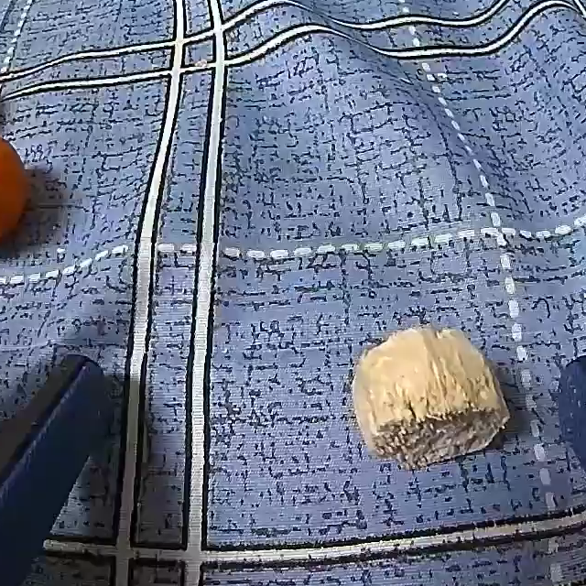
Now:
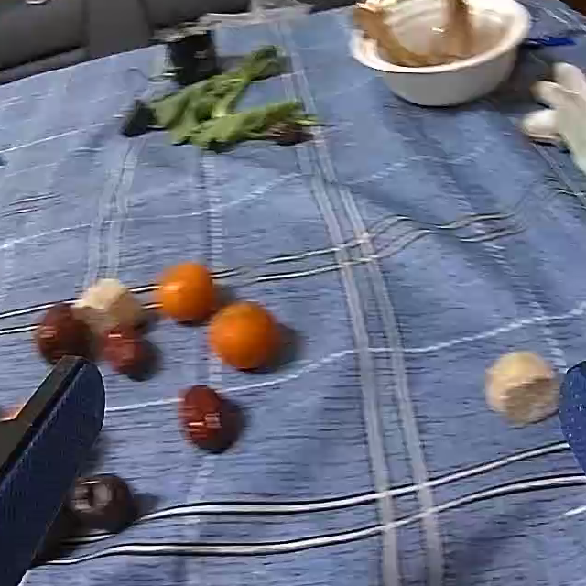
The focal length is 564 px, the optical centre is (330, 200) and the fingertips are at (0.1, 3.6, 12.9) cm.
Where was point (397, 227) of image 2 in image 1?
[275, 16]
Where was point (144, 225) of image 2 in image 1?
out of view
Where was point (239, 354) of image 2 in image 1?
out of view
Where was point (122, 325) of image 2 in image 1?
out of view
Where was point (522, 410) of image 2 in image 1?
[412, 454]
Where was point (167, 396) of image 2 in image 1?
out of view
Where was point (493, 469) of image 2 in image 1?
[330, 562]
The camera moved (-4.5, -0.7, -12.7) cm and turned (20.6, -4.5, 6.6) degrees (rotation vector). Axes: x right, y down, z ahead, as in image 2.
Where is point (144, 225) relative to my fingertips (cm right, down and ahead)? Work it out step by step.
Match in image 1: out of view, so can't triangulate
Depth ≈ 36.5 cm
Right of the camera ≈ -12.6 cm
Down from the camera ≈ 1.7 cm
Offset = (right, down, depth) − fingertips = (-12.6, 1.7, 36.5) − (0.1, 3.6, 12.9) = (-12.7, -1.9, 23.6) cm
Between the fingers? no
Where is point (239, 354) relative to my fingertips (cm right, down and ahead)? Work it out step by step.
Match in image 1: out of view, so can't triangulate
Depth ≈ 24.3 cm
Right of the camera ≈ -4.1 cm
Down from the camera ≈ 6.9 cm
Offset = (right, down, depth) − fingertips = (-4.1, 6.9, 24.3) − (0.1, 3.6, 12.9) = (-4.2, 3.3, 11.4) cm
Between the fingers? no
